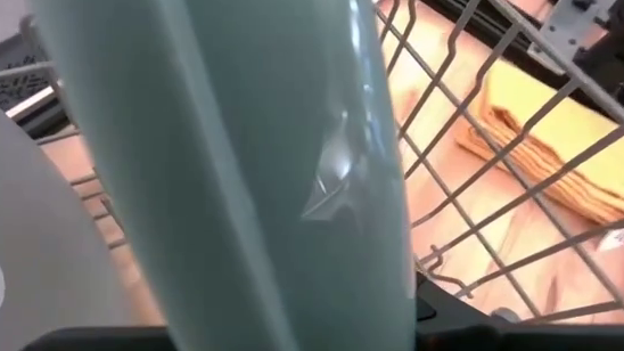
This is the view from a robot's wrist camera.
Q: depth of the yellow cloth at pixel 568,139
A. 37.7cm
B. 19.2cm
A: A
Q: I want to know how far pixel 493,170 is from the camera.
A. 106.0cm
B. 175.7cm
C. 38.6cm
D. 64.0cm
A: C
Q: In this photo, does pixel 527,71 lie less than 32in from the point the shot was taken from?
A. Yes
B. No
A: A
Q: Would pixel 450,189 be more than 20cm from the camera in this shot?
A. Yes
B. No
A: A
